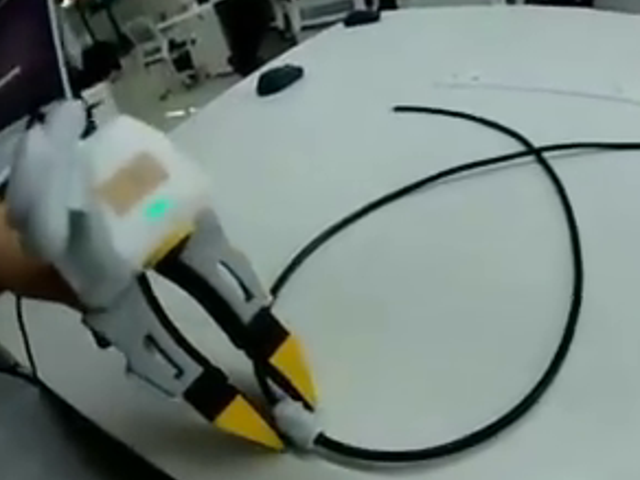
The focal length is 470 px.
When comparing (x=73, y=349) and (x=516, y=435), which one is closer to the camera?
(x=516, y=435)

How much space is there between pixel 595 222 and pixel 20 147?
0.361 m

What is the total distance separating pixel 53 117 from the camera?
0.501 ft

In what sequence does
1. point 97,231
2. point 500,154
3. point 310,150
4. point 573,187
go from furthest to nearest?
point 310,150 > point 500,154 > point 573,187 > point 97,231

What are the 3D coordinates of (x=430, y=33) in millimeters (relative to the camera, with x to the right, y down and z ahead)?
(207, -423, 849)

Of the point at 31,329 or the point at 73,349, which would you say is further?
the point at 31,329

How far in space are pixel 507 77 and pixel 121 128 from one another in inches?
21.83

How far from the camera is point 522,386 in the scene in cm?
22.8

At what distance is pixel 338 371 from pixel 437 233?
0.462 ft

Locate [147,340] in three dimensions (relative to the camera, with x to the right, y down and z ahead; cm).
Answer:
(-8.5, 4.6, 21.1)

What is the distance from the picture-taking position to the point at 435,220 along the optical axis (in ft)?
1.204

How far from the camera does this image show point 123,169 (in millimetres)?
159

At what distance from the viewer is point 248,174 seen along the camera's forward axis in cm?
54.1

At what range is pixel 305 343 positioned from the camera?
1.000ft

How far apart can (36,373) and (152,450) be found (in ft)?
0.672

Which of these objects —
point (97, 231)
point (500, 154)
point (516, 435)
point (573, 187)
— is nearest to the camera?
point (97, 231)

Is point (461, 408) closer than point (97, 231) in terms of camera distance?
No

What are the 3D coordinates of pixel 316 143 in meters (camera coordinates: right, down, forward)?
(-0.005, -0.117, 0.551)

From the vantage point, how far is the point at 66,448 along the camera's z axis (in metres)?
0.297

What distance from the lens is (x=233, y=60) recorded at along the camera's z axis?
371.9cm

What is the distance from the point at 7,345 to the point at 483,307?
0.507 m

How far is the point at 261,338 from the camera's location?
241 mm

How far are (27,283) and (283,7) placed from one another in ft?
11.798
